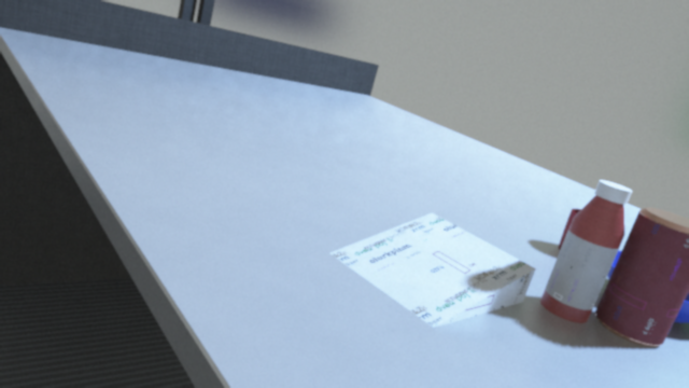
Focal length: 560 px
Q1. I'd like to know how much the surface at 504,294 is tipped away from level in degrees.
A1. 89

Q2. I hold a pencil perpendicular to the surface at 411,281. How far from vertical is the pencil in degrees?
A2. 14

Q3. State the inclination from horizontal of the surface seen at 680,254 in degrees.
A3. 90

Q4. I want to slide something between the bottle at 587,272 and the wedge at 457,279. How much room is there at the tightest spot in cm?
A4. 2.2

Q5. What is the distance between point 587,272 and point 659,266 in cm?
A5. 6.1

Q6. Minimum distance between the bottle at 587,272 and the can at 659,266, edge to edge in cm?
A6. 0.8

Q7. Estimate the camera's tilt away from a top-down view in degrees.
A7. 74

